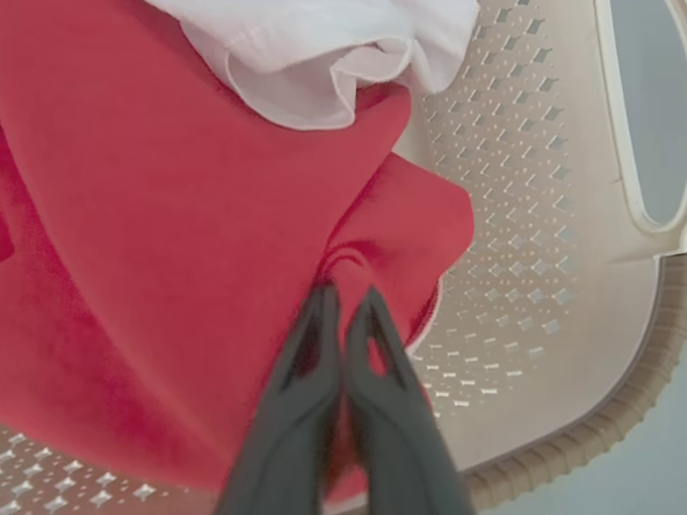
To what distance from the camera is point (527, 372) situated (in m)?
0.225

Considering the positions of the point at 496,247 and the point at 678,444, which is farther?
the point at 678,444

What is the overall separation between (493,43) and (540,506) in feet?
0.935

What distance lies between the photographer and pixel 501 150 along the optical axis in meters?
0.276

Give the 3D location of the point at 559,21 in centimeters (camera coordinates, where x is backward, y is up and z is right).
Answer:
(-23.6, 10.2, 9.4)

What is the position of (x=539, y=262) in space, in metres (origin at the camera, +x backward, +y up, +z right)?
(-0.251, -0.002, 0.088)

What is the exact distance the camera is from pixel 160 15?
16.8cm

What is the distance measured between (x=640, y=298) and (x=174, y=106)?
0.579 ft

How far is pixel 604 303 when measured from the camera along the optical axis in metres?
0.219

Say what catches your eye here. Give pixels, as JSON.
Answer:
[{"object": "cream basket", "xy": [653, 64]}]

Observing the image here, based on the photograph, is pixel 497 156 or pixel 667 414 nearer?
pixel 497 156

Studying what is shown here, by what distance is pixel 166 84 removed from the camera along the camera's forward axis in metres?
0.157

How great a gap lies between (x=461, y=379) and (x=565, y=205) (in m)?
0.089

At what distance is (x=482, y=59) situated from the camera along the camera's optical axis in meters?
0.277

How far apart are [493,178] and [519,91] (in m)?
0.044

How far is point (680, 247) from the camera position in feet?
0.638

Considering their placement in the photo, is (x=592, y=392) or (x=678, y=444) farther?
(x=678, y=444)

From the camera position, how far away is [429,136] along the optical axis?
0.314 m
